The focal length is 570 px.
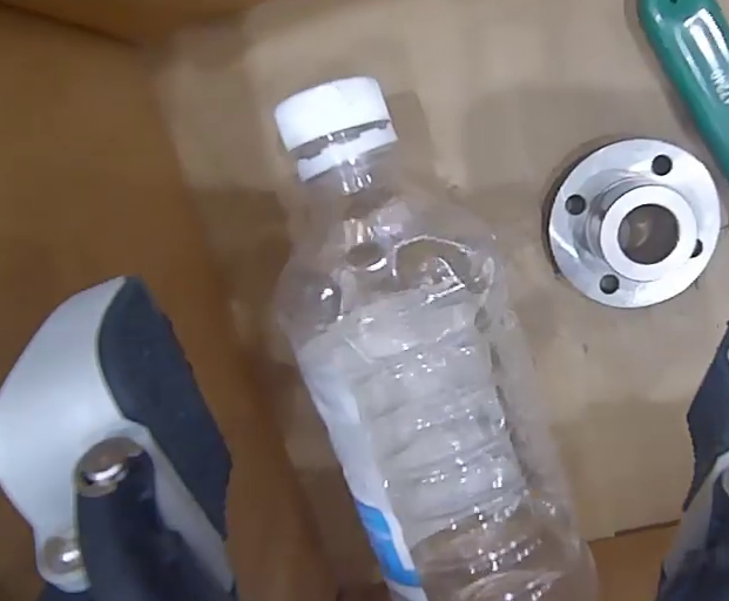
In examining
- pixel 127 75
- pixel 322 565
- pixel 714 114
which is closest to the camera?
pixel 714 114

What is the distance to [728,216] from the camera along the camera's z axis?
177 millimetres

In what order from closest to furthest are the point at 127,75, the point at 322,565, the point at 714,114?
1. the point at 714,114
2. the point at 127,75
3. the point at 322,565

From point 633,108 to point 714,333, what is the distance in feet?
0.282

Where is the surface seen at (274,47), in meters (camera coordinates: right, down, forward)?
(-0.030, -0.085, 0.193)

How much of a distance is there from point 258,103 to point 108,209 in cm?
6.1

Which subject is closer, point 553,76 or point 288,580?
point 553,76

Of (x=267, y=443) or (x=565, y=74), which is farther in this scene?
(x=267, y=443)

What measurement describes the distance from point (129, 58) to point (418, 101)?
0.099 m

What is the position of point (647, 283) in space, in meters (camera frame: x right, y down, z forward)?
(0.096, -0.006, 0.180)

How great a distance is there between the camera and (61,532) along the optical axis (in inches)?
3.46

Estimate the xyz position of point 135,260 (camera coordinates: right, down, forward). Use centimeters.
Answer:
(-7.0, -1.2, 18.1)

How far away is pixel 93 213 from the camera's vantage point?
170mm

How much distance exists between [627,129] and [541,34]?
4.2cm

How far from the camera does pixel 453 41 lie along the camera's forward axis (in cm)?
18.1

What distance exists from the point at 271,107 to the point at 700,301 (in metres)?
0.166

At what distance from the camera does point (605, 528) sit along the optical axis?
0.214 meters

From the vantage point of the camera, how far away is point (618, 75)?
174 mm

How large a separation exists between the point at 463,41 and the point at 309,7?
52mm

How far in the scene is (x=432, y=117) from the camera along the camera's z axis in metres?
0.189

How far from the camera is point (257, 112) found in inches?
7.85

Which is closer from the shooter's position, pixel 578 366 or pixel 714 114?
pixel 714 114

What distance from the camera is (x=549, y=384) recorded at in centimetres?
20.4
